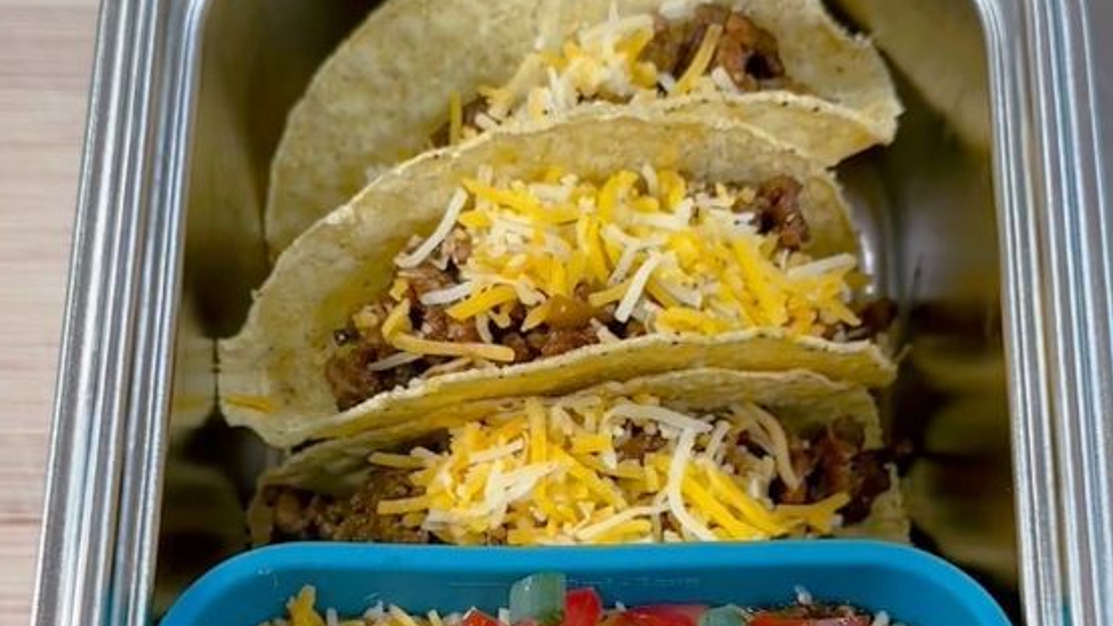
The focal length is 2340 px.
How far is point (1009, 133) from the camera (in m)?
0.350
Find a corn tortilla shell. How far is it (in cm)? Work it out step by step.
Location: (413, 212)
Opposite edges: (220, 351), (844, 206)
Apparent span = sqrt((844 - 220)**2 + (351 - 206)**2) = 641 px
Real span ~ 9.9 cm
Distance from the camera = focal length * real span / apparent span = 2340 * 9.9 / 641 = 36.1 cm
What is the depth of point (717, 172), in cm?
36.8
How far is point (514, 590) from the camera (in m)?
0.325
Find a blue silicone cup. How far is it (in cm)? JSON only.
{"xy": [612, 578], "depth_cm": 33.0}
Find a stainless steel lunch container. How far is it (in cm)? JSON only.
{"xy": [969, 437], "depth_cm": 36.1}
